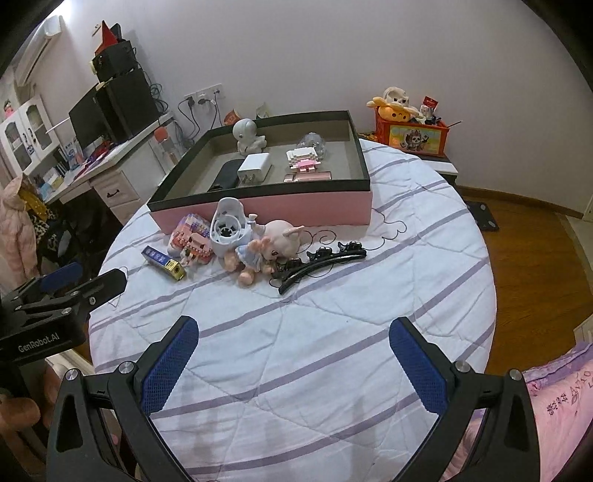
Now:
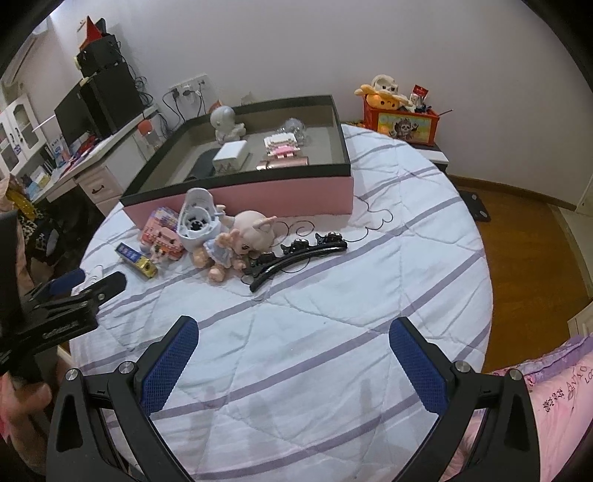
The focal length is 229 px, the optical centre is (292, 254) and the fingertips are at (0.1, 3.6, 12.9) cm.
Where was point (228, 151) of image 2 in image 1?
[252, 162]
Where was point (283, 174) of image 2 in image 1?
[308, 187]
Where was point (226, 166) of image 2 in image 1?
[251, 177]
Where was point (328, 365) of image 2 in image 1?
[350, 359]
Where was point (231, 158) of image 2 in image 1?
[256, 169]
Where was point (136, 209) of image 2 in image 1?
[163, 214]
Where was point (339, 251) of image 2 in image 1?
[359, 258]
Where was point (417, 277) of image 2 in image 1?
[429, 282]
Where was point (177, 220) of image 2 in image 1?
[208, 227]
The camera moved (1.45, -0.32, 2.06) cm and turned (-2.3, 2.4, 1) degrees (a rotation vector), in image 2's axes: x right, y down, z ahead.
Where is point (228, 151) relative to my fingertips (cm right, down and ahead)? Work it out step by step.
Match in image 1: (252, 162)
Lens distortion: too large to triangulate
Depth ≈ 29.6 cm
Right of the camera ≈ -9.1 cm
Down from the camera ≈ -14.8 cm
Offset = (right, down, depth) - fingertips = (-9.1, -14.8, 29.6) - (0.1, 3.6, 12.9) = (-9.2, -18.4, 16.7) cm
Would the fingertips close on that exact spot? no
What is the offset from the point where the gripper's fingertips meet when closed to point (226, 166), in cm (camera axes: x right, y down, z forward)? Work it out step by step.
Match in image 1: (251, 177)
Lens distortion: too large to triangulate
Depth ≈ 29.3 cm
Right of the camera ≈ -9.1 cm
Down from the camera ≈ -12.2 cm
Offset = (right, down, depth) - fingertips = (-9.1, -12.2, 29.3) - (0.1, 3.6, 12.9) = (-9.2, -15.8, 16.4) cm
Would the fingertips close on that exact spot? no
